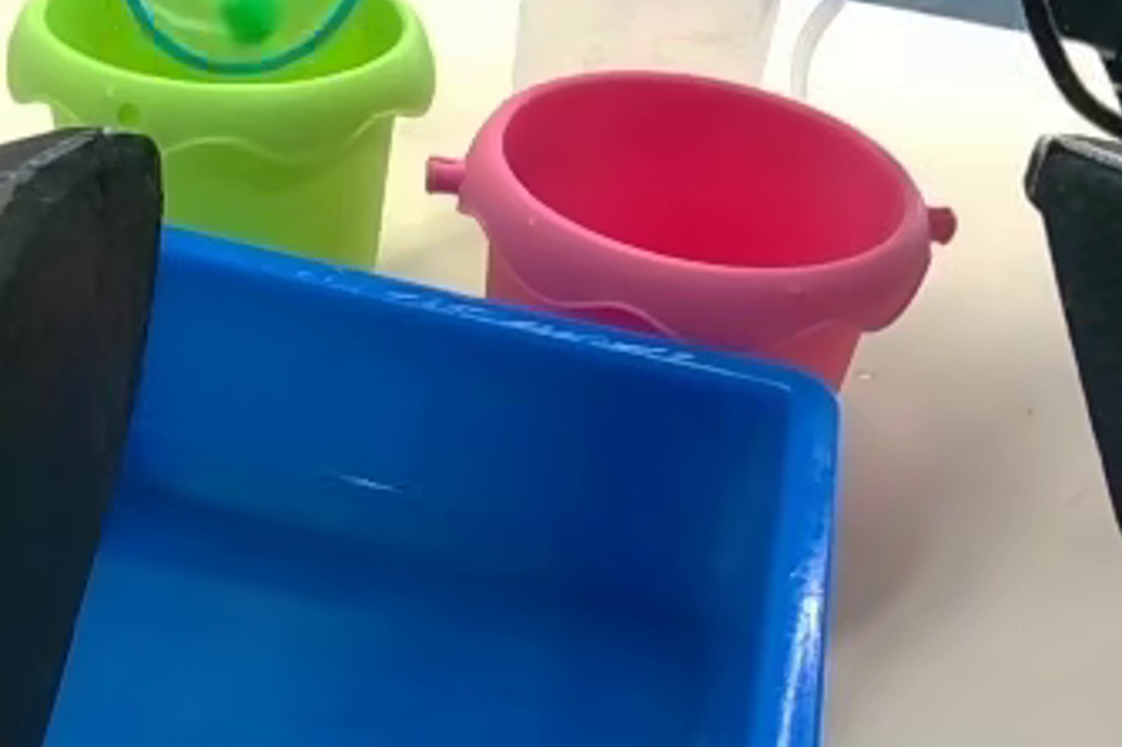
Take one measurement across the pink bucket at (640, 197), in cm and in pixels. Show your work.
Physical span ≈ 11.0 cm
Endpoints: (471, 154), (925, 271)
Span in pixels = √((925 - 471)² + (271 - 154)²) = 469 px
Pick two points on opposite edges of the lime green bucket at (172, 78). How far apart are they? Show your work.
Physical span ≈ 9.9 cm
Endpoints: (11, 38), (388, 132)
Span in pixels = √((388 - 11)² + (132 - 38)²) = 389 px
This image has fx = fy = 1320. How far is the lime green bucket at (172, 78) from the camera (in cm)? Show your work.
Depth = focal length · physical span / span in pixels = 1320 · 9.9 / 389 = 33.6 cm
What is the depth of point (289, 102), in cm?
32.9
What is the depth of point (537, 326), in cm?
27.6
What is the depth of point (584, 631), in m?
0.295
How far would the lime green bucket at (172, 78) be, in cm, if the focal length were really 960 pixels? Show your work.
Depth = focal length · physical span / span in pixels = 960 · 9.9 / 389 = 24.4 cm
